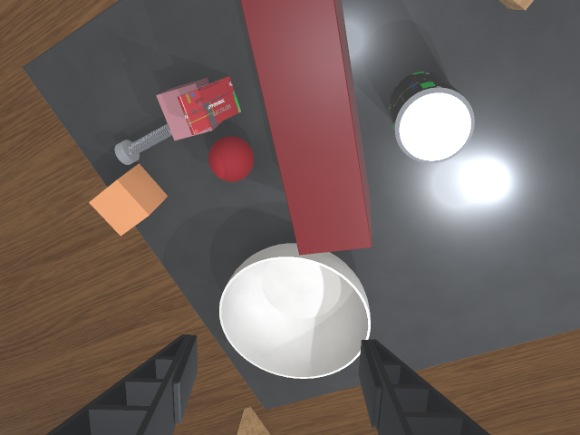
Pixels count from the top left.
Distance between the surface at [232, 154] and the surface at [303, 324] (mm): 296 mm
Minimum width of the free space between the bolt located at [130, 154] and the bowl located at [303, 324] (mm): 186 mm
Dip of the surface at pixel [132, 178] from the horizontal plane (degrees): 90°
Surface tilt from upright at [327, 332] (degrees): 40°
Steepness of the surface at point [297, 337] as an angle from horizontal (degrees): 52°
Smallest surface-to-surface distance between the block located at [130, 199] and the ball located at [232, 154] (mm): 97 mm
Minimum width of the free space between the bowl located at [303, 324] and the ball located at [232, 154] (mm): 96 mm
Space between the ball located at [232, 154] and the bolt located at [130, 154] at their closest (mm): 54 mm
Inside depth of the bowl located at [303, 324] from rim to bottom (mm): 82 mm
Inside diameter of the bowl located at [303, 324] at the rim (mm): 194 mm
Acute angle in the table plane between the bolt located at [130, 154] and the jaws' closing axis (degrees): 30°
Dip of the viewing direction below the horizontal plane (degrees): 62°
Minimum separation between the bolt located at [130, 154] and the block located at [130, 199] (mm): 5 mm
